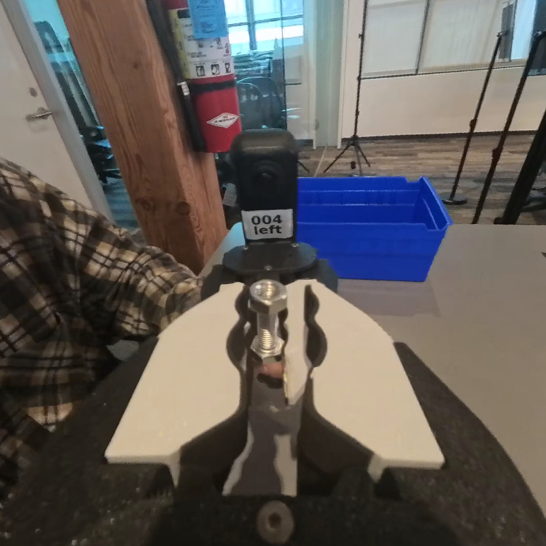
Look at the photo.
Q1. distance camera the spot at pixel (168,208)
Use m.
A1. 0.779 meters

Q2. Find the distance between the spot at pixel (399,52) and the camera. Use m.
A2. 4.230 meters

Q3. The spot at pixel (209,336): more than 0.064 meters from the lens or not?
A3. yep

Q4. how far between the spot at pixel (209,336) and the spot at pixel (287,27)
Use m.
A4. 5.051 meters

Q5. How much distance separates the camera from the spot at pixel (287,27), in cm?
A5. 417.2 centimeters

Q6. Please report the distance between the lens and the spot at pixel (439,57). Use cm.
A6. 417.2 centimeters

